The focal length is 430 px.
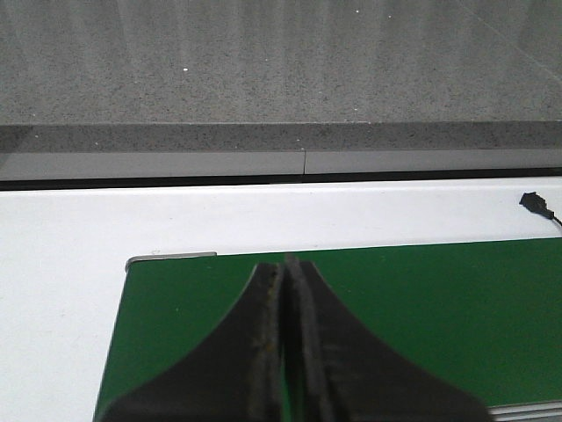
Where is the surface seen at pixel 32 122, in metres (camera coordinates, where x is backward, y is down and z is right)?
(-0.504, -0.080, -0.290)

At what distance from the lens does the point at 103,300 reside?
0.430m

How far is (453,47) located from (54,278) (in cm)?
67.1

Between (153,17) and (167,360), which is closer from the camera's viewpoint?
(167,360)

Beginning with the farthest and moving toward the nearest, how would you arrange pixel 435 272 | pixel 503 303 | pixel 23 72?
pixel 23 72 > pixel 435 272 > pixel 503 303

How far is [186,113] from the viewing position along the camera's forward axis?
530mm

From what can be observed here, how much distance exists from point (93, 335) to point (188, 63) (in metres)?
0.405

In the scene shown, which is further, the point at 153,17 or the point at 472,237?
the point at 153,17

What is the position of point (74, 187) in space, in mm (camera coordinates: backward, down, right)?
(-565, -5, -271)

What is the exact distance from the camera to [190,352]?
7.5cm

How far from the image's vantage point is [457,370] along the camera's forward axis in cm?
31.1

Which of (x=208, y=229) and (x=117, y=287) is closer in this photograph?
(x=117, y=287)

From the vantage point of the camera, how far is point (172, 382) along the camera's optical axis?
2.39 inches

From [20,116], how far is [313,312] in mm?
544

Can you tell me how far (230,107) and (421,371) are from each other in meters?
0.505

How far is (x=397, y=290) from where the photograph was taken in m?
0.366

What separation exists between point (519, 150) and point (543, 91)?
9.4 cm

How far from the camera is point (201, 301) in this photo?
0.352m

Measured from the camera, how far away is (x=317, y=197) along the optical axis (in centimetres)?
56.5

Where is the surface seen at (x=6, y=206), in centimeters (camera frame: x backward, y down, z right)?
(-53.5, 1.8, -33.9)

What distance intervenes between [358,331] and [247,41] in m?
0.697

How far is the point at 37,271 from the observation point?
1.494 ft

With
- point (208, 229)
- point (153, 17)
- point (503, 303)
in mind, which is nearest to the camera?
point (503, 303)
